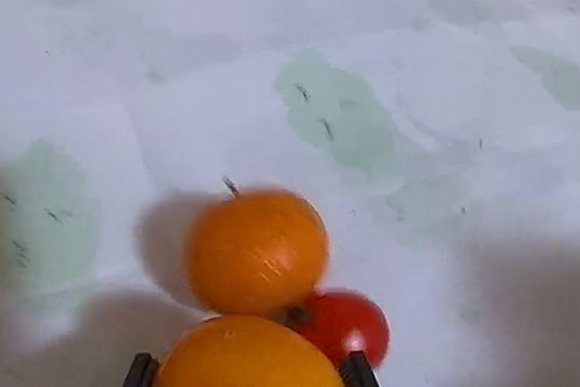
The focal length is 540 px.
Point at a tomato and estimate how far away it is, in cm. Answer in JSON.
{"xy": [340, 325], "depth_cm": 13.5}
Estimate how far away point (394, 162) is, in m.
0.201
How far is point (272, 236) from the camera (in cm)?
13.6
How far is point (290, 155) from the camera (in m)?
0.199
